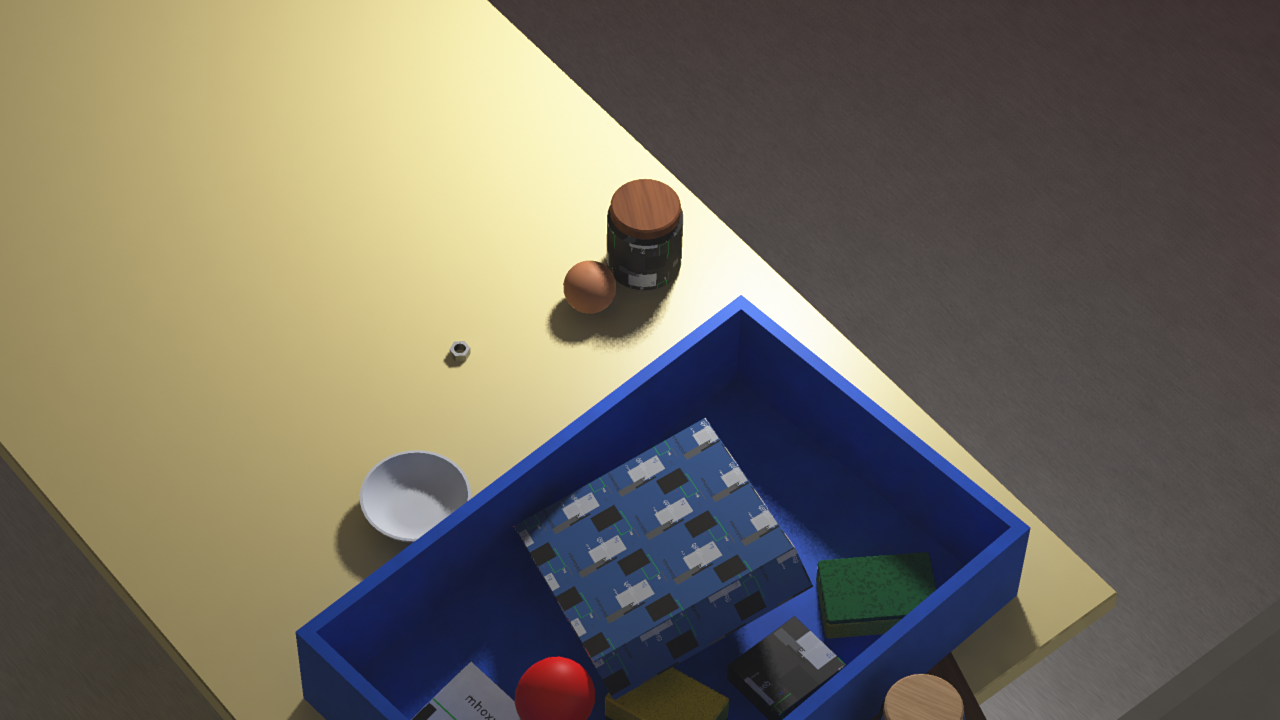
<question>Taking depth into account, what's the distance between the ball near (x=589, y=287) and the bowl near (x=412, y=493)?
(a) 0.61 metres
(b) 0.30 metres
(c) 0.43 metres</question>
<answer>b</answer>
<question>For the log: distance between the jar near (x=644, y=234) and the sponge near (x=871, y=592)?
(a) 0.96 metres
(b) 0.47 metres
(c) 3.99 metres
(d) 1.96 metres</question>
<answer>b</answer>
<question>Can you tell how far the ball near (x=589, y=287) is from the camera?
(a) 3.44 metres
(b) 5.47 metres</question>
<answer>a</answer>
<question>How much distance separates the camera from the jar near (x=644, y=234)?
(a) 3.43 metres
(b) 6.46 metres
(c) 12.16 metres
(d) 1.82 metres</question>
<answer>a</answer>
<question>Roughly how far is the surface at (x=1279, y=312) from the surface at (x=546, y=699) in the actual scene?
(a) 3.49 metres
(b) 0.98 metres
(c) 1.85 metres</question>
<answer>c</answer>
